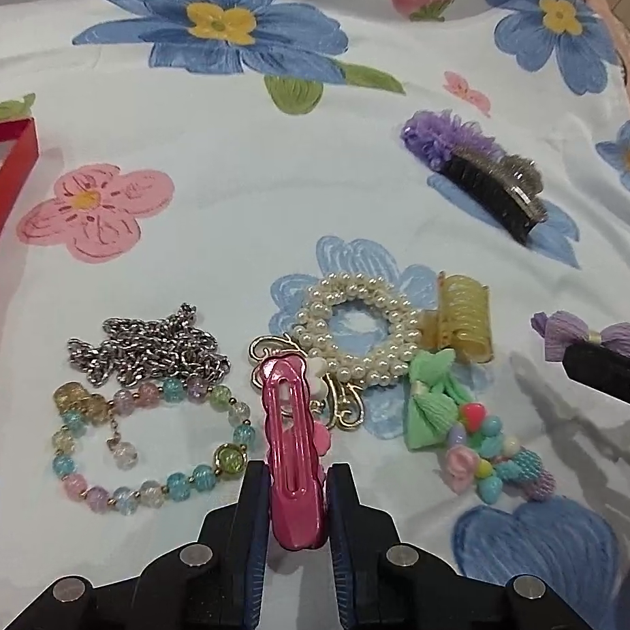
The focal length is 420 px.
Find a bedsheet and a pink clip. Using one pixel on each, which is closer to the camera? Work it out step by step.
Bedsheet: at (238, 73), depth: about 28.6 cm
Pink clip: at (291, 445), depth: about 12.1 cm
Compare the depths: 12.1 < 28.6
Answer: pink clip
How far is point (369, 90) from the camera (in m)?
0.32
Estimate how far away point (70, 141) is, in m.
0.21
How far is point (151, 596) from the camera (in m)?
0.07
